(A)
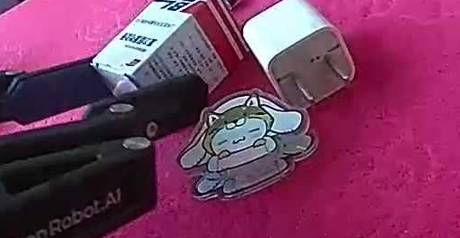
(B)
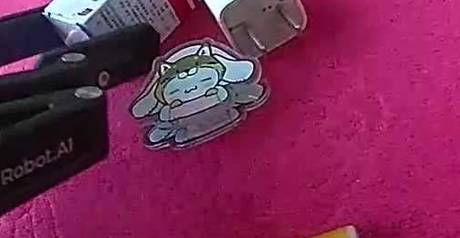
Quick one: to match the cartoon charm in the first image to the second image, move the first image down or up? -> Up
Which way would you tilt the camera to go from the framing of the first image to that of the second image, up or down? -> Down
